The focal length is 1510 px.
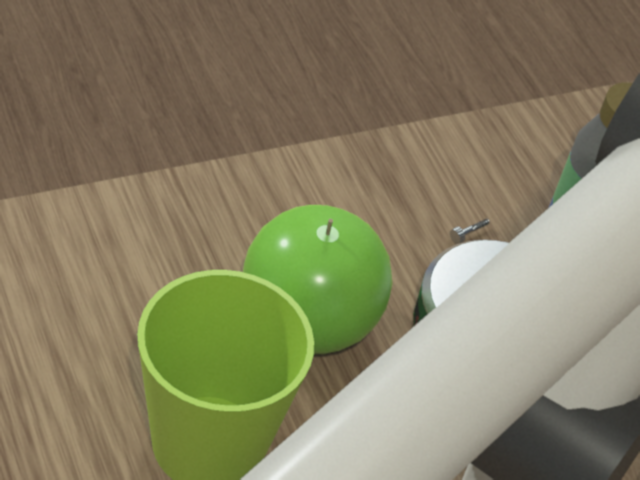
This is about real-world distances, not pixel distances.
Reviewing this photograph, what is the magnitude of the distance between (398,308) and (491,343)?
359 mm

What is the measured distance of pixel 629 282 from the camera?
50.4cm

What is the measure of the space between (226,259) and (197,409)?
0.183 metres

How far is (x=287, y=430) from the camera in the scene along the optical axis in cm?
77.9

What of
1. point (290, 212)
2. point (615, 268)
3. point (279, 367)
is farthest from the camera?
point (290, 212)

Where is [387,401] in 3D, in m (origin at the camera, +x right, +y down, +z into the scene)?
(0.021, 0.051, 0.476)

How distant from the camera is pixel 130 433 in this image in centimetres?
76.4

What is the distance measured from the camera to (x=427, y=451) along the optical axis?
0.473 meters

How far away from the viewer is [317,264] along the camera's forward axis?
764 mm

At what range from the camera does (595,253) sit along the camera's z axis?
500 millimetres

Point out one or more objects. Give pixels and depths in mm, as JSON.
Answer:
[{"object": "cup", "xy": [220, 363], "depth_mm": 764}]

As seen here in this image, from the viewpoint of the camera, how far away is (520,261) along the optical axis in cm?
50.2

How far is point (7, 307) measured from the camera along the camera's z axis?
804 mm

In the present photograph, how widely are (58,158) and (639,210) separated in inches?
64.42

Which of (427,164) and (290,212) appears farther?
(427,164)

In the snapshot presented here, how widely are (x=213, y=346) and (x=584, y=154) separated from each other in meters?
0.231

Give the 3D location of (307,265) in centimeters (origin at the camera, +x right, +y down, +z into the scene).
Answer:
(-0.6, 1.3, 76.4)
